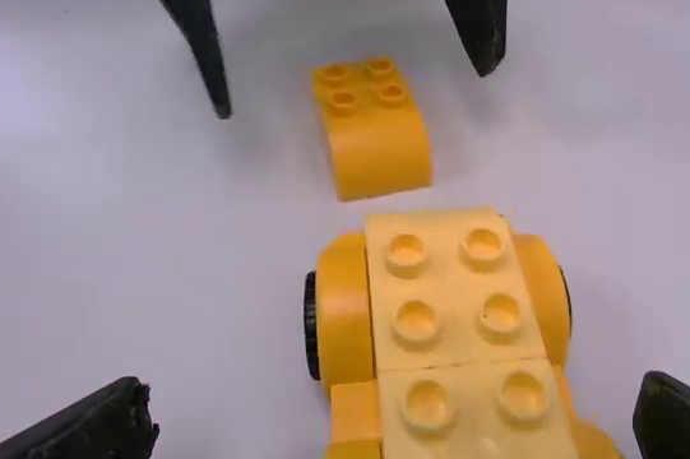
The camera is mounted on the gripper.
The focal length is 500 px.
Using the gripper's own axes, the move from the fingertips to the yellow block seen at (371, 119) is 0.7 centimetres to the left, 3.1 centimetres up and 9.2 centimetres forward.
